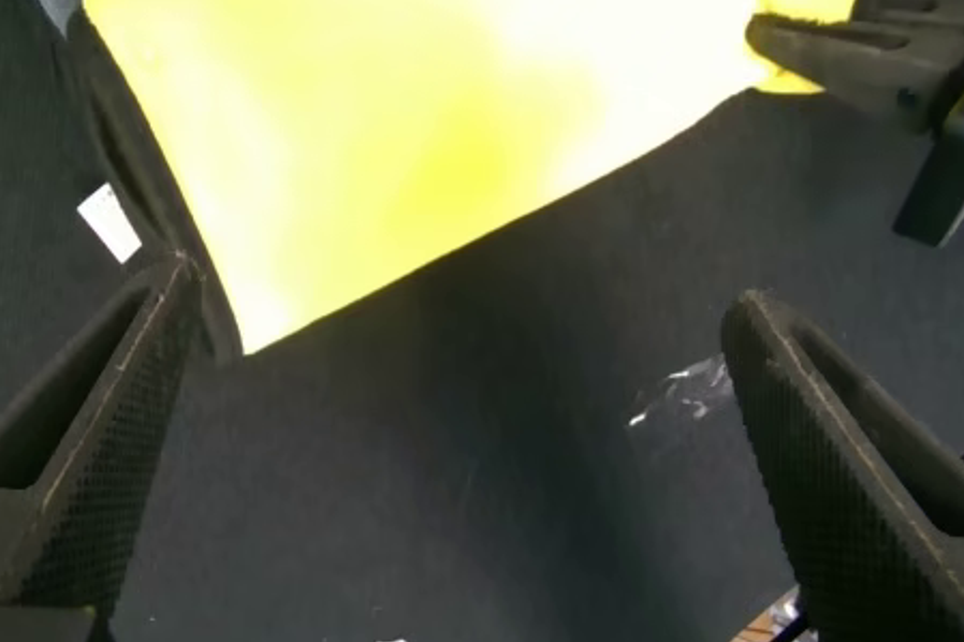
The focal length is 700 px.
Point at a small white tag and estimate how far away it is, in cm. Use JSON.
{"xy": [101, 209], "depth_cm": 24.0}
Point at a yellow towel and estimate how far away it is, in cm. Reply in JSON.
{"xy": [383, 110], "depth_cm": 24.4}
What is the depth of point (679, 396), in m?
0.320
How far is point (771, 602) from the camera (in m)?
0.368
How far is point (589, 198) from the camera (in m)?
0.285
